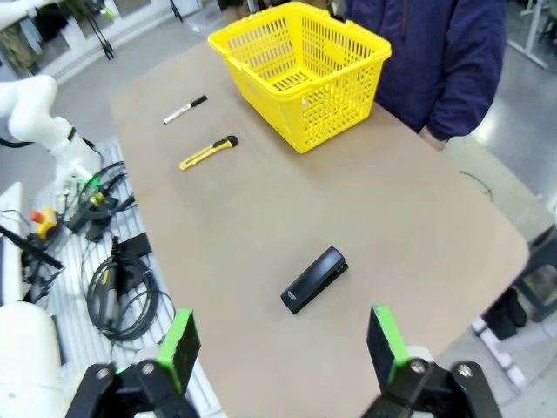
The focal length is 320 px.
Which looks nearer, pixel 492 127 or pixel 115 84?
pixel 492 127

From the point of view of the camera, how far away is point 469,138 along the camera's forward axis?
1699 mm

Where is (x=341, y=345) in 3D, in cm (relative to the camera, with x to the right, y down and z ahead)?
(9.5, 19.6, 44.7)

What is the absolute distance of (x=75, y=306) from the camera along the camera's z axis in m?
0.726

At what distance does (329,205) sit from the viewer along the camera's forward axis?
1.895 feet

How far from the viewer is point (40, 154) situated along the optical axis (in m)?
2.588

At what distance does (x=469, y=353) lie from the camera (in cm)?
111.1

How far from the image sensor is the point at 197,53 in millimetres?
996

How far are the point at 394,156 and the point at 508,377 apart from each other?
1205mm

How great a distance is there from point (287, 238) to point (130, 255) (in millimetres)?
450

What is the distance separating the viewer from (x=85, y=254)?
809 millimetres

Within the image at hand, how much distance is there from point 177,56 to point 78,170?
53.9cm

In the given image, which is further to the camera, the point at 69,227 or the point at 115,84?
the point at 115,84

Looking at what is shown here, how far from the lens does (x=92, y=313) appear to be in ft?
2.276

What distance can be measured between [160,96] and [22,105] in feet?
1.443

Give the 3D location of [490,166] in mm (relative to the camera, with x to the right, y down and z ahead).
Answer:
(1264, -296, 1577)

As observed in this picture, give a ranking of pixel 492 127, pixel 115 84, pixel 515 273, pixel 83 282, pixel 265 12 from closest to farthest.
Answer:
pixel 515 273, pixel 265 12, pixel 83 282, pixel 492 127, pixel 115 84

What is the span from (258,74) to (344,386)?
2.387 ft

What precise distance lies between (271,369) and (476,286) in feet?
1.185

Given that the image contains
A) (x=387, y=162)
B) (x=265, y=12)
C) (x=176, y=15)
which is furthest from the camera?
(x=176, y=15)

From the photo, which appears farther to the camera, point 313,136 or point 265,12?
point 265,12

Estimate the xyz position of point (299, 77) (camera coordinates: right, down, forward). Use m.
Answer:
(0.056, -0.372, 0.789)

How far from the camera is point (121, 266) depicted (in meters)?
0.741
